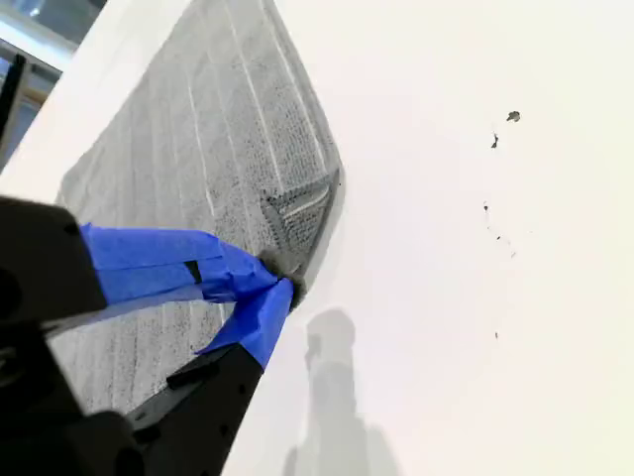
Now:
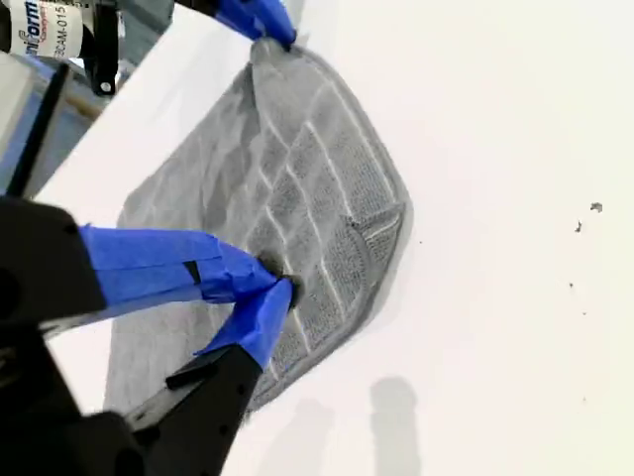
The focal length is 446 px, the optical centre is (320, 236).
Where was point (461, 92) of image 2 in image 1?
[379, 15]
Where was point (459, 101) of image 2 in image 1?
[377, 24]
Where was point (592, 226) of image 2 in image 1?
[510, 138]
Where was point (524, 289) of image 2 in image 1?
[438, 218]
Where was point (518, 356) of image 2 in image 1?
[432, 294]
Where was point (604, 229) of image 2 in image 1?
[522, 140]
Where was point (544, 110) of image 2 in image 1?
[461, 19]
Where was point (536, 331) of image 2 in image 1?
[450, 264]
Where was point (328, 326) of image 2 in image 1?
hidden
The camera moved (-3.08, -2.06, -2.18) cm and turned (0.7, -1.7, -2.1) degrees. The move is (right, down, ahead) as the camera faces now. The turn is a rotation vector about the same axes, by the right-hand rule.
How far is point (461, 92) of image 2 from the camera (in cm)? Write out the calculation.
Match in image 1: (379, 15)
Lens distortion: small
With the camera's turn undone = (379, 15) rotated by (-0.7, 1.7, 2.1) degrees = (400, 23)
Disparity in y = 23 - 92 = -69 px
Pixels from centre = 23 - 236 = -213 px
Depth = (focal length · move down - pixels from centre · move ahead) / disparity = (446 · (-2.06) - (-213) · (-2.18)) / (-69) = (-918.76 - 464.34) / (-69) = -1383.1 / (-69) = 20.0 cm
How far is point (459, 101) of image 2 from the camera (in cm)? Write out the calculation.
Match in image 1: (377, 24)
Lens distortion: small
With the camera's turn undone = (377, 24) rotated by (-0.7, 1.7, 2.1) degrees = (398, 32)
Disparity in y = 32 - 101 = -69 px
Pixels from centre = 32 - 236 = -204 px
Depth = (focal length · move down - pixels from centre · move ahead) / disparity = (446 · (-2.06) - (-204) · (-2.18)) / (-69) = (-918.76 - 444.72) / (-69) = -1363.48 / (-69) = 19.8 cm
